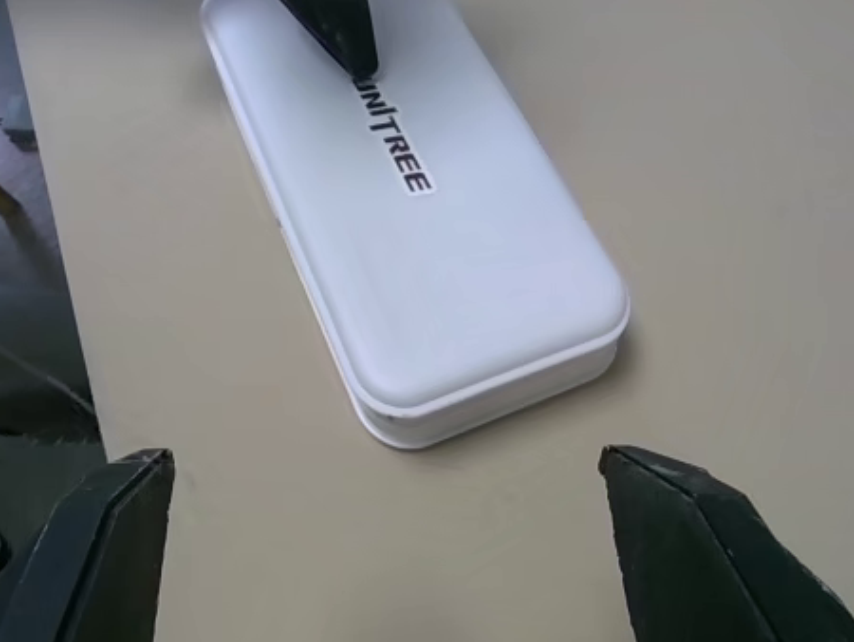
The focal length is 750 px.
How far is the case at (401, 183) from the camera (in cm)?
24.7
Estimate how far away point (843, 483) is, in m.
0.21
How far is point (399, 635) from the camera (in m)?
0.21
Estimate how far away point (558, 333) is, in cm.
21.5
